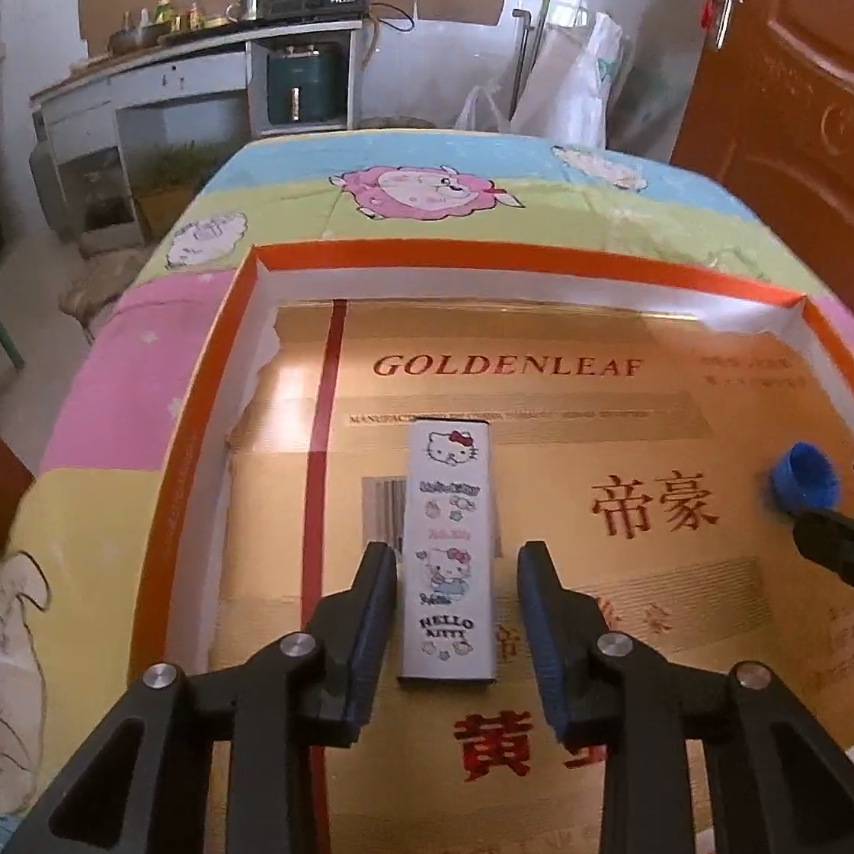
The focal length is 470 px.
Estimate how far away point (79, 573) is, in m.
0.11
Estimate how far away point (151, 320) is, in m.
0.19
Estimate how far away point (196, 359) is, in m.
0.17
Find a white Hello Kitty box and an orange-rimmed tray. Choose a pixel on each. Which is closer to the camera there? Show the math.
White Hello Kitty box: at (451, 548), depth: about 12.1 cm
Orange-rimmed tray: at (525, 260), depth: about 19.5 cm
Compare the depths: 12.1 < 19.5
Closer to the camera: white Hello Kitty box
